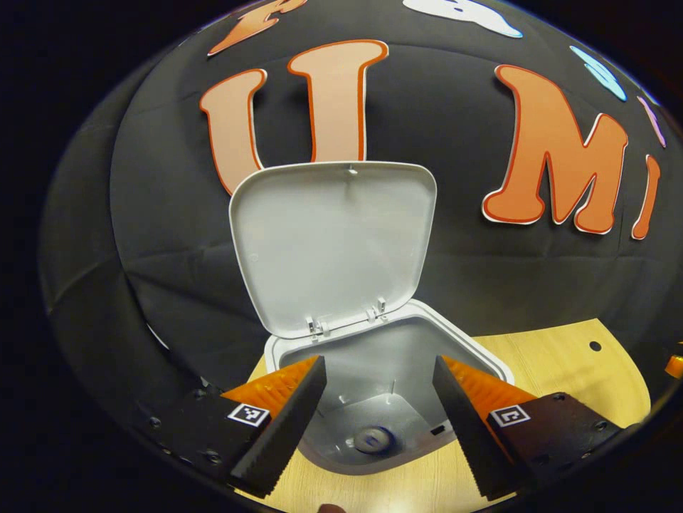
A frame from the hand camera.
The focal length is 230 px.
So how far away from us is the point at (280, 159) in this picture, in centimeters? 29.7
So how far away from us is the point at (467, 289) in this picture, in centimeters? 37.9
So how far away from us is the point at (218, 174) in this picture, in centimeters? 33.8
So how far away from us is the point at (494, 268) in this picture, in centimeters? 34.1
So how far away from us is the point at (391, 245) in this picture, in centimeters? 23.4
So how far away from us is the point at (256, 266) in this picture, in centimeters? 18.5
